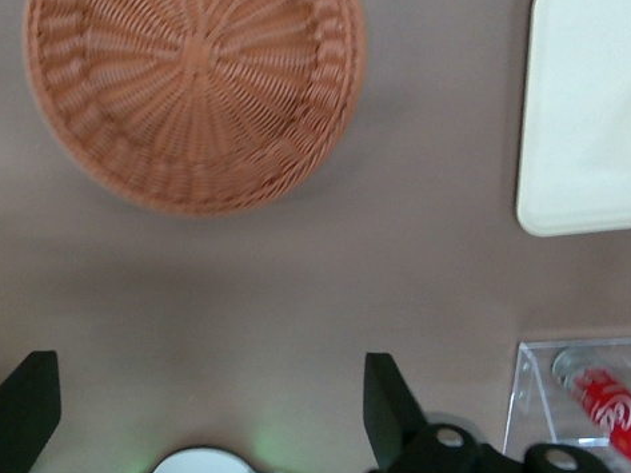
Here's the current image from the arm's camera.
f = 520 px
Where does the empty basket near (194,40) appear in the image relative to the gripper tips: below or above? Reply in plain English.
The empty basket near (194,40) appears above the gripper tips in the image.

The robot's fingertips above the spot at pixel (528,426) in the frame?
Yes.

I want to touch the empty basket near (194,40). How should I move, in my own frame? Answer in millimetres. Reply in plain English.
42 millimetres to the left, 139 millimetres up and 344 millimetres forward, relative to the hand.

